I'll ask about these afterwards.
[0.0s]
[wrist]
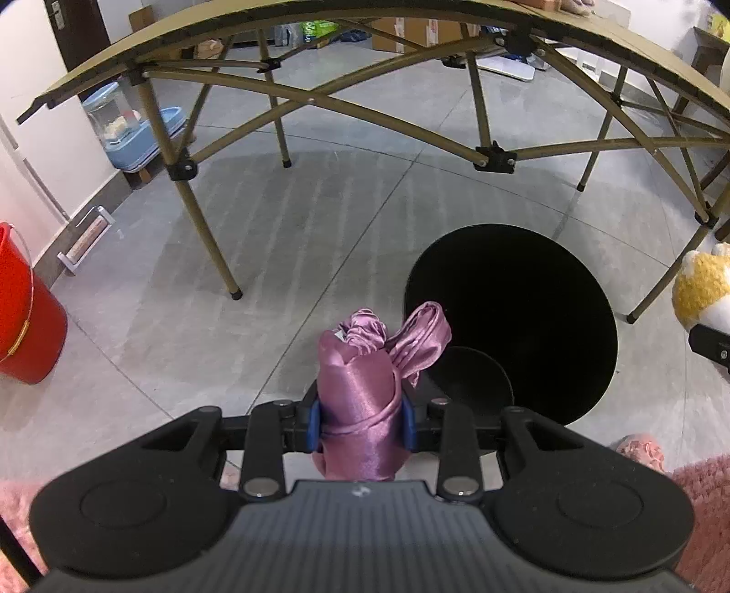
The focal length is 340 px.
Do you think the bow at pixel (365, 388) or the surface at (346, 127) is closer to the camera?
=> The bow at pixel (365, 388).
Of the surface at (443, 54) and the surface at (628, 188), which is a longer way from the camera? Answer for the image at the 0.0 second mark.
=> The surface at (628, 188).
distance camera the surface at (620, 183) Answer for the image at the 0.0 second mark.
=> 82.0cm.
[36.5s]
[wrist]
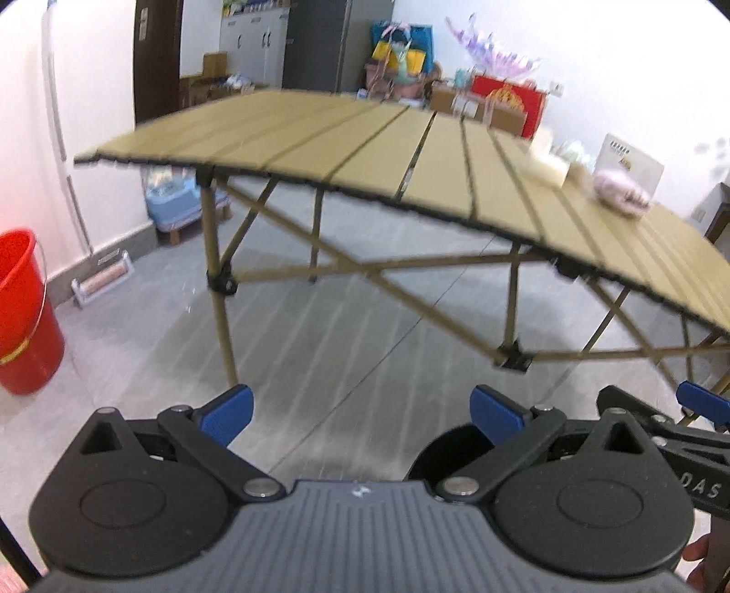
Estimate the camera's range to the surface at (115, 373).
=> 61.2cm.
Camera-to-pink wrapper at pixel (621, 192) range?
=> 34.8cm.
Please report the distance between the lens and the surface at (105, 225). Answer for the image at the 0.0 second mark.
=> 76.8cm.
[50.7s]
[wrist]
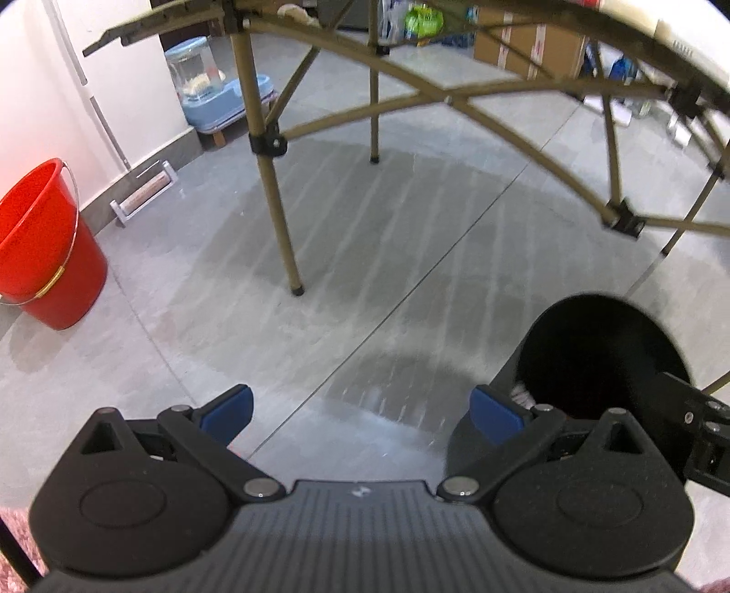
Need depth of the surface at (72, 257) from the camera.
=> 51.2cm.
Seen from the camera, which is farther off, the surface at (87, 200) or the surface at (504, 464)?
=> The surface at (87, 200).
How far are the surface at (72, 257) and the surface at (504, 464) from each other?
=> 79.1cm.
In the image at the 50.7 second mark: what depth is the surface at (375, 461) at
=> 45.0cm.
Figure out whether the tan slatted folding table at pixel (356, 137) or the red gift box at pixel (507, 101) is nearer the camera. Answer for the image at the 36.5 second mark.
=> The tan slatted folding table.
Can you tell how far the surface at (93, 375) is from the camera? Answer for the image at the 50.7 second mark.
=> 52.0cm.
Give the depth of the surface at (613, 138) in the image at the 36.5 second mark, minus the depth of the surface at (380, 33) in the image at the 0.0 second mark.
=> 96.3cm.
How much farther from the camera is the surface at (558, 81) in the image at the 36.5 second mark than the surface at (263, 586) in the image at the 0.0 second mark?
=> 147.7cm.
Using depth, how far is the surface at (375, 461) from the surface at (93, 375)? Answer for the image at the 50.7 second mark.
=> 57.4cm.
